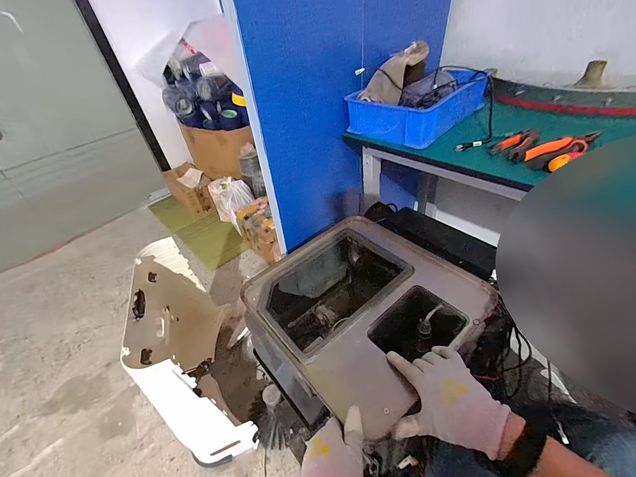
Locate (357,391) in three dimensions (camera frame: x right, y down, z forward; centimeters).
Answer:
(6.0, 23.5, 43.7)

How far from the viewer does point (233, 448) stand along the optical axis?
2.812 feet

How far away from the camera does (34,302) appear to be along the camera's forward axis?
141.3cm

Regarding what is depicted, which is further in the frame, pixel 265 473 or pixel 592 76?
pixel 265 473

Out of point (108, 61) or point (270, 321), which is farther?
point (108, 61)

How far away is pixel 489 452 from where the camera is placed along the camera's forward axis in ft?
1.093

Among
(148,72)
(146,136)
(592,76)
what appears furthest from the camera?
(146,136)

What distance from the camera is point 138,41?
1.670 meters

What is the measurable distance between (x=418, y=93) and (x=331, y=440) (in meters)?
0.732

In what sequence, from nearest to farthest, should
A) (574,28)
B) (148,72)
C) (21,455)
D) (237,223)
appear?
(574,28), (21,455), (237,223), (148,72)

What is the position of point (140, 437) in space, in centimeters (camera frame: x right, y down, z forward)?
(-59.2, 66.6, 95.1)

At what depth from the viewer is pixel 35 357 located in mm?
1189

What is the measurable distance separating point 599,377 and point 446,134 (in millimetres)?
777

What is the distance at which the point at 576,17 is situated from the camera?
2.512 feet

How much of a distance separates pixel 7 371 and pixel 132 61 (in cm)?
168.4

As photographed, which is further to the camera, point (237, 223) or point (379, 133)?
point (237, 223)

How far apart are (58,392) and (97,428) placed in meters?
0.246

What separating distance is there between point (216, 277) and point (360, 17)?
1.243 m

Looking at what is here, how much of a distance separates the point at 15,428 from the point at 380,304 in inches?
53.98

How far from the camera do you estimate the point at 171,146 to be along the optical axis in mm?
2058

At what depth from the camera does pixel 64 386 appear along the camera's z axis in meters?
1.098

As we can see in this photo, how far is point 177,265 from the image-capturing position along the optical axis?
2.999ft

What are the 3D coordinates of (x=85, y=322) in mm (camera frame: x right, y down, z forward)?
(-1077, 392, 1321)
